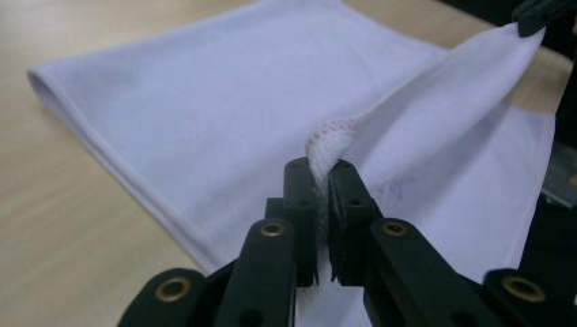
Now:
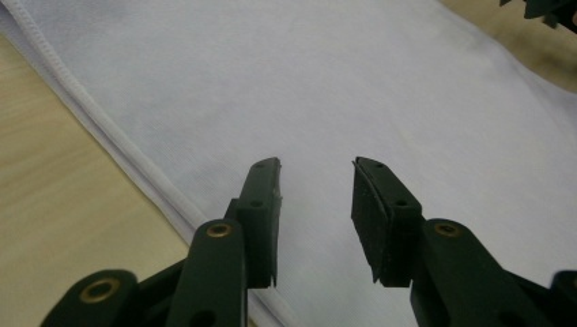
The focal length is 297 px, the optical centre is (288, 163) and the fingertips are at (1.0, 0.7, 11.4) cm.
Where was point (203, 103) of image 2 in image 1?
[193, 141]
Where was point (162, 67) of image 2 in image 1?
[161, 115]
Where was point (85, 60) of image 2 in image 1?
[104, 118]
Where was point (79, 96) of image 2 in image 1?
[101, 145]
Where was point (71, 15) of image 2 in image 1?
[94, 85]
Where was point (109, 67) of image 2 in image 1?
[122, 120]
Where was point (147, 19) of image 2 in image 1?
[150, 80]
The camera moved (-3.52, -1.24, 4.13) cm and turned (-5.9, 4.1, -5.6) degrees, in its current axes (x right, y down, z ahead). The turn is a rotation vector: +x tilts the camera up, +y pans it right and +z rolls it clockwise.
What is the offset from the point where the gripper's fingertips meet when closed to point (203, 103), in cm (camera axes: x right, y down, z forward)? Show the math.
Match in image 1: (193, 141)
Lens distortion: small
With the camera's turn undone = (193, 141) rotated by (5.9, -4.1, 5.6) degrees = (172, 98)
Parallax in x = 172 - 203 = -31 px
Pixels from centre = 172 - 288 = -116 px
Depth = (focal length * move right - pixels from centre * move ahead) / parallax = (297 * (-3.52) - (-116) * 4.13) / (-31) = (-1045.44 - (-479.08)) / (-31) = -566.36 / (-31) = 18.3 cm
Right of the camera = (x - centre x) * depth / focal length = (203 - 288) * 18.3 / 297 = -5.2 cm
Down from the camera = (y - centre y) * depth / focal length = (103 - 163) * 18.3 / 297 = -3.7 cm
From the fingertips = (right, down, depth) - fingertips = (-5.2, -3.7, 18.3) - (1.0, 0.7, 11.4) = (-6.2, -4.4, 6.9) cm
Between the fingers? no
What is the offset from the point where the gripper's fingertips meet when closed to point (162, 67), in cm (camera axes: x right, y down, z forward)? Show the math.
Match in image 1: (161, 115)
Lens distortion: small
With the camera's turn undone = (161, 115) rotated by (5.9, -4.1, 5.6) degrees = (139, 67)
Parallax in x = 139 - 162 = -23 px
Pixels from centre = 139 - 288 = -149 px
Depth = (focal length * move right - pixels from centre * move ahead) / parallax = (297 * (-3.52) - (-149) * 4.13) / (-23) = (-1045.44 - (-615.37)) / (-23) = -430.07 / (-23) = 18.7 cm
Right of the camera = (x - centre x) * depth / focal length = (162 - 288) * 18.7 / 297 = -7.9 cm
Down from the camera = (y - centre y) * depth / focal length = (67 - 163) * 18.7 / 297 = -6.0 cm
From the fingertips = (right, down, depth) - fingertips = (-7.9, -6.0, 18.7) - (1.0, 0.7, 11.4) = (-8.9, -6.7, 7.3) cm
Between the fingers? no
